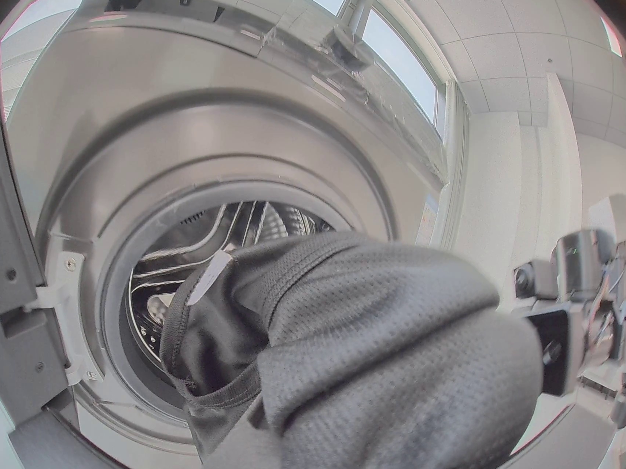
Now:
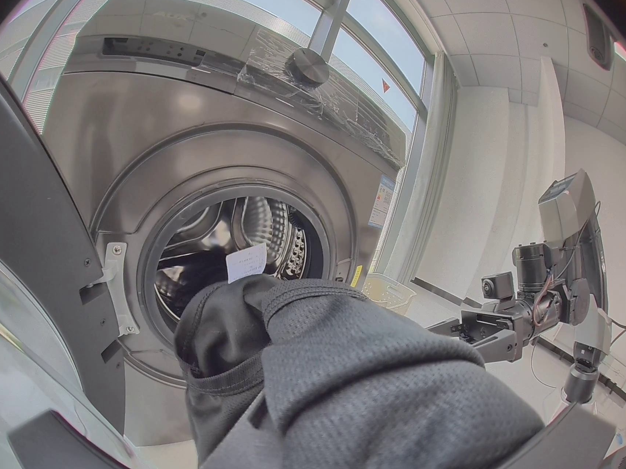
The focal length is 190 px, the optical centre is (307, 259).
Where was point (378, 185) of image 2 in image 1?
[423, 203]
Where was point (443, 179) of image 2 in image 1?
[462, 207]
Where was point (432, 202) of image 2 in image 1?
[451, 231]
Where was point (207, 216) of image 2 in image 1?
[215, 238]
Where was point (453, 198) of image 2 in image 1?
[472, 226]
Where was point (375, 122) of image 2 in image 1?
[419, 127]
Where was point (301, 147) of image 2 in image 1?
[339, 142]
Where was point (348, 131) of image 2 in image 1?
[394, 132]
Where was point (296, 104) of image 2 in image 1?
[336, 85]
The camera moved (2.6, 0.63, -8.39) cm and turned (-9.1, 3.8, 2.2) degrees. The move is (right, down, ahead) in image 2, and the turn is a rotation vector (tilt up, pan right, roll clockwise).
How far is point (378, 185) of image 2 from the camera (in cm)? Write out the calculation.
In image 1: (423, 203)
Lens distortion: too large to triangulate
Depth ~ 35.7 cm
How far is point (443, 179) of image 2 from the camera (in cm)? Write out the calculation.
In image 1: (462, 207)
Lens distortion: too large to triangulate
Depth ~ 187.3 cm
